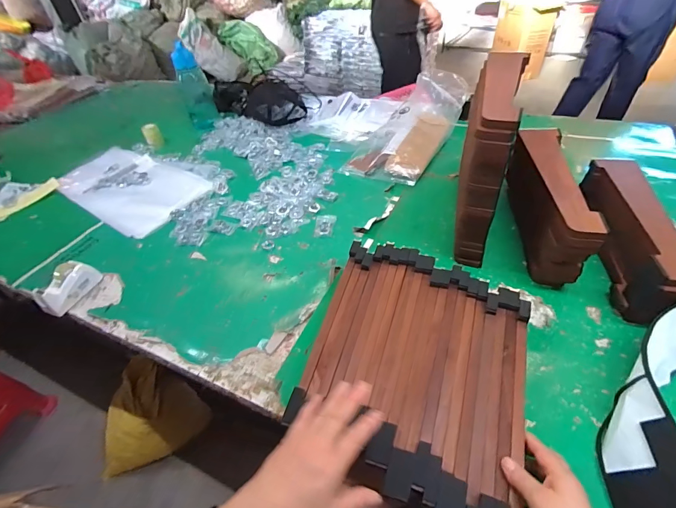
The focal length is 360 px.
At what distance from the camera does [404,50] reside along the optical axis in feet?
6.113

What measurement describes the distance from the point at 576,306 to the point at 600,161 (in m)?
0.325

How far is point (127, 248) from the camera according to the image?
34.13 inches

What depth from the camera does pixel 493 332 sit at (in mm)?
543

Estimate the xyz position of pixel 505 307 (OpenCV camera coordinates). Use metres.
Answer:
(0.262, 0.085, 0.561)

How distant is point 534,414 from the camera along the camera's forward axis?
0.515 meters

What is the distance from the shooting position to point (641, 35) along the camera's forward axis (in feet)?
5.552

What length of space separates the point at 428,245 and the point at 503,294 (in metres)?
0.231

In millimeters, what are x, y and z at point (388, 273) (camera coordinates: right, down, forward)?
(92, 35, 648)

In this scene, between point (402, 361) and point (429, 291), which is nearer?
point (402, 361)

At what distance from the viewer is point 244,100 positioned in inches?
53.88

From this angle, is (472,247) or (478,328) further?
(472,247)

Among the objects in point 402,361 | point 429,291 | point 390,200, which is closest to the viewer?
point 402,361

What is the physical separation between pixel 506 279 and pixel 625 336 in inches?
7.92

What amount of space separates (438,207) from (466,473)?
595mm

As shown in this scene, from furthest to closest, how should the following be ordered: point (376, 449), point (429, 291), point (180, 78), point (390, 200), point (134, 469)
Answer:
point (180, 78) > point (134, 469) > point (390, 200) > point (429, 291) > point (376, 449)

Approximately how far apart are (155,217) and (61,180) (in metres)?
0.482

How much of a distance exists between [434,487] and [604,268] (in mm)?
545

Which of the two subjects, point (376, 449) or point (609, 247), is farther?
point (609, 247)

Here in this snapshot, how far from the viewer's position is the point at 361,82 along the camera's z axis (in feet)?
8.678

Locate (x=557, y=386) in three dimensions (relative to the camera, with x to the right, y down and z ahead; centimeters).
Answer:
(33.2, 20.1, 54.2)

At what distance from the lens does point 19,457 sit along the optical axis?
1084 millimetres

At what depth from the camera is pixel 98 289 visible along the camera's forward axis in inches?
30.37
